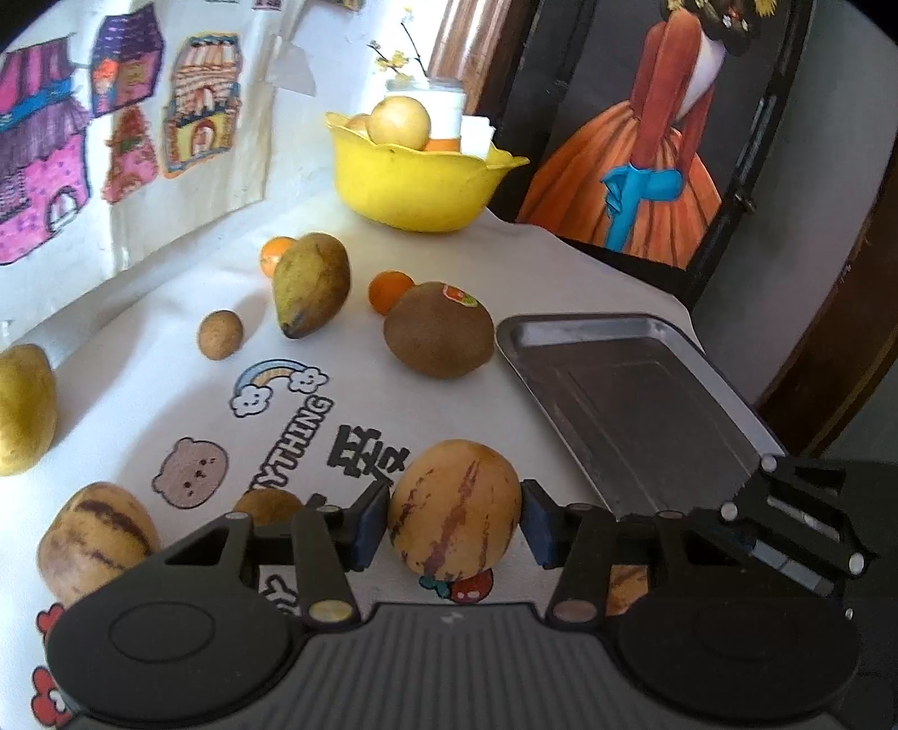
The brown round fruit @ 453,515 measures 4.2 centimetres across.
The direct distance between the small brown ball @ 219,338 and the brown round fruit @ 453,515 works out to 16.4 centimetres.
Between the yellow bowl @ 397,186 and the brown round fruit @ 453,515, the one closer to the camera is the brown round fruit.
